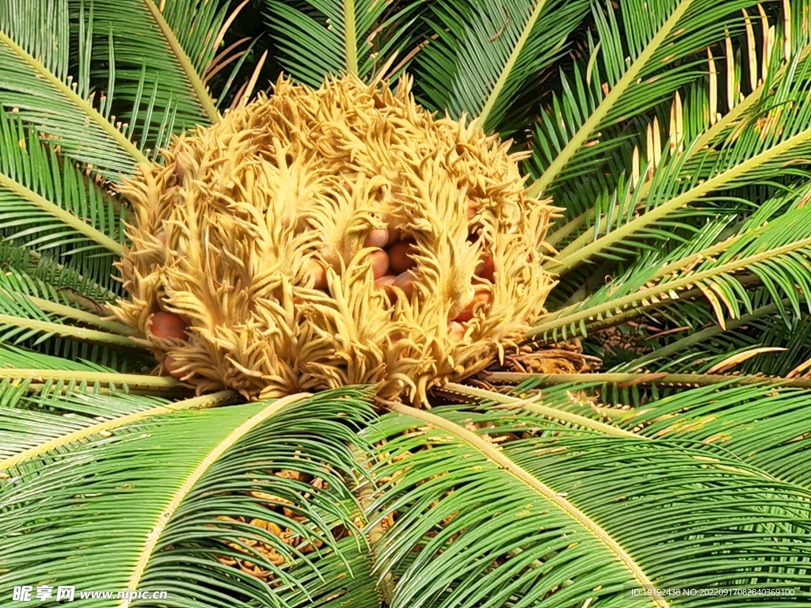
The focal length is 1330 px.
How far is the yellow female cone from me, looking through this camera?
a: 1.8 metres b: 1.2 metres
b: 1.2 metres
How far is the spot at pixel 470,173 from me, looking through this camera?
a: 2.6 metres b: 1.3 metres
b: 1.3 metres
How far is the spot at pixel 139,62 from me, looking through this camera?
a: 3.5 metres b: 1.6 metres
b: 1.6 metres
How far is the spot at pixel 432,365 from me, looking through this camera?
a: 0.8 metres b: 1.2 metres c: 0.5 metres
b: 1.2 metres
How far is the spot at pixel 626,199 from me, looking through this camera?
a: 1.4 metres b: 0.8 metres
a: 1.4 metres
dist the spot at pixel 470,173 to the yellow female cone at 309,238?
a: 0.2 metres b: 0.3 metres
a: 0.2 metres
